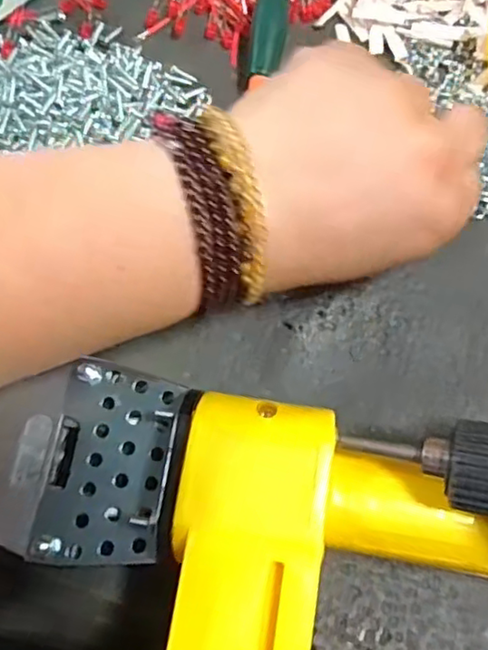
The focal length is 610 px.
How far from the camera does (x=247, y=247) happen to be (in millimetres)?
191

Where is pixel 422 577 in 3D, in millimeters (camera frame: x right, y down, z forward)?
(68, 95, 234)

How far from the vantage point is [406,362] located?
0.823 ft

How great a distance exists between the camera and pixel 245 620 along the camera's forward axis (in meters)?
0.18

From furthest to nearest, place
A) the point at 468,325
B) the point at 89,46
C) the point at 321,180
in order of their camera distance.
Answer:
the point at 89,46 → the point at 468,325 → the point at 321,180

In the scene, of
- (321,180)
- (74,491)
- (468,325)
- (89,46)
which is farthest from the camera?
(89,46)

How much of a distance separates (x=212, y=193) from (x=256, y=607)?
0.12m

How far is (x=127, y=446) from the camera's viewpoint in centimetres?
21.9

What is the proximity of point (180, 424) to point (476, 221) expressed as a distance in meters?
0.16

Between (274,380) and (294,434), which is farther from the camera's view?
(274,380)

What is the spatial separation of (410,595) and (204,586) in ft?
0.30

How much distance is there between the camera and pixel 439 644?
0.746ft

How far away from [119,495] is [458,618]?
0.438 ft

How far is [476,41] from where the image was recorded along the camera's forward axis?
0.29 meters

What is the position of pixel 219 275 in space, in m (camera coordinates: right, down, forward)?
(-0.007, -0.016, 0.191)

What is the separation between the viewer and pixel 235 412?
0.21 meters

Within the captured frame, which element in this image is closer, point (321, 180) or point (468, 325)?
point (321, 180)

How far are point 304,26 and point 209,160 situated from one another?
6.16 inches

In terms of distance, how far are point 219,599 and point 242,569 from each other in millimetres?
11

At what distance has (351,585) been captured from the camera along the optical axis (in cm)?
23.4

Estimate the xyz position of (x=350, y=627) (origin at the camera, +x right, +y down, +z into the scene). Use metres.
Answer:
(0.040, 0.111, 0.229)

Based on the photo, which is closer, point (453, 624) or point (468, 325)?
point (453, 624)

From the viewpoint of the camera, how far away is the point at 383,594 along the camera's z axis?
0.765ft
